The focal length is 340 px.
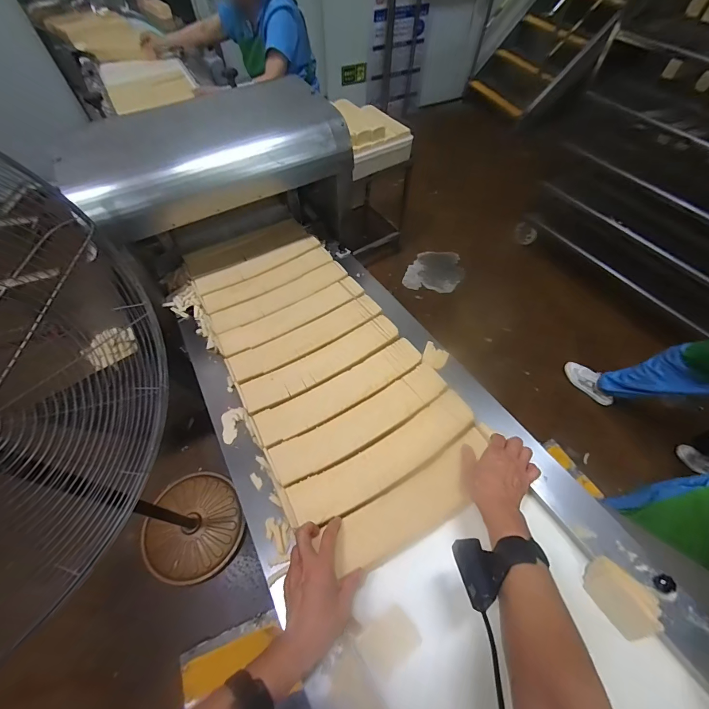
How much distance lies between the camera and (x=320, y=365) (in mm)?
748

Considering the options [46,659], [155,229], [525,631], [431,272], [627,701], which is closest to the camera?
[525,631]

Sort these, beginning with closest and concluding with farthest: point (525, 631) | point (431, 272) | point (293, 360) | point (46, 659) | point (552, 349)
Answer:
1. point (525, 631)
2. point (293, 360)
3. point (46, 659)
4. point (552, 349)
5. point (431, 272)

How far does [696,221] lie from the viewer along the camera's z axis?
1.761m

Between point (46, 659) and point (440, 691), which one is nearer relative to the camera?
point (440, 691)

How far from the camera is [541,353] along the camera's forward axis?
6.681 ft

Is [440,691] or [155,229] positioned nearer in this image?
[440,691]

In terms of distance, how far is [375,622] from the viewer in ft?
1.660

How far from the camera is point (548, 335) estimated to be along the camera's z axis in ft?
6.928

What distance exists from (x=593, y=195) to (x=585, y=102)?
1.716 feet

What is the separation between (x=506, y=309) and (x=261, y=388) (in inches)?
78.70

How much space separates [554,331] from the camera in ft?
6.998

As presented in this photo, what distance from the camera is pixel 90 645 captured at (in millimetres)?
1479

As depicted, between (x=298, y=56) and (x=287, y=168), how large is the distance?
55.40 inches

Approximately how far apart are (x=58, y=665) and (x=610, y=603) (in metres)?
2.067

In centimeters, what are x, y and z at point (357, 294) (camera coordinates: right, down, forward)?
(0.7, -15.2, 86.8)

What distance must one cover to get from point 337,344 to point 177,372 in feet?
3.528

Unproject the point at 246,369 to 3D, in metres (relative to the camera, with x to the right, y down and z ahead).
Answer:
(-0.240, 0.034, 0.756)

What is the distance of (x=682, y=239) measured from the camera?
6.080ft

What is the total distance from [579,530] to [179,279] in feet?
3.704

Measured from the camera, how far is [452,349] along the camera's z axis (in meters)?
2.034

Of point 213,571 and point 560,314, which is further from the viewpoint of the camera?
point 560,314

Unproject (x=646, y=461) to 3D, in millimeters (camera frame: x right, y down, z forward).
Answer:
(1454, 532, 1690)
